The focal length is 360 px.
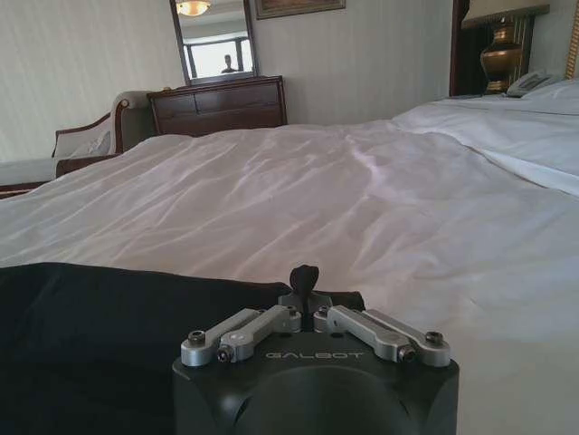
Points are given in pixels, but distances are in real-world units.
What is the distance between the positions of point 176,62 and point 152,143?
7.408 ft

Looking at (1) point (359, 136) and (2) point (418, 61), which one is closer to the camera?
(1) point (359, 136)

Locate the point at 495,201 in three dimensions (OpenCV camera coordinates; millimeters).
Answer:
(278, -25, 468)

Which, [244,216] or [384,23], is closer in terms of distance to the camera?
[244,216]

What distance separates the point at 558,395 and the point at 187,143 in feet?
4.59

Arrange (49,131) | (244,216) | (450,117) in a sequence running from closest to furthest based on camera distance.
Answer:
(244,216), (450,117), (49,131)

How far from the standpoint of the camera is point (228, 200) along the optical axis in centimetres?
64.3

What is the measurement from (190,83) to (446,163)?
3.15m

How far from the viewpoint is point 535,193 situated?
48.5 cm

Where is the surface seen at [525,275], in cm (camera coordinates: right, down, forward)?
(22.3, 5.1, 32.7)

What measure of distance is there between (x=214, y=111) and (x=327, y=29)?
4.229 feet

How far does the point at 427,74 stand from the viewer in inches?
130.72

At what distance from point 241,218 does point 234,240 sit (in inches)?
2.99

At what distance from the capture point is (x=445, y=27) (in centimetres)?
317.6

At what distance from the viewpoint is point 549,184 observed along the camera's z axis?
526 millimetres

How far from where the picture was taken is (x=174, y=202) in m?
0.64

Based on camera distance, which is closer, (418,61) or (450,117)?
(450,117)

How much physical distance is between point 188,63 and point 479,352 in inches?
140.34

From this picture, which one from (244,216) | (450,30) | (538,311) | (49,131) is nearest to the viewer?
(538,311)

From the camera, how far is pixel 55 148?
3.50 m

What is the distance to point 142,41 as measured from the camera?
10.732ft

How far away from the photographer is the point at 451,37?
10.469 feet

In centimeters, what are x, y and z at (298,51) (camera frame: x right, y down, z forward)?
(12.7, -157.1, 329.0)
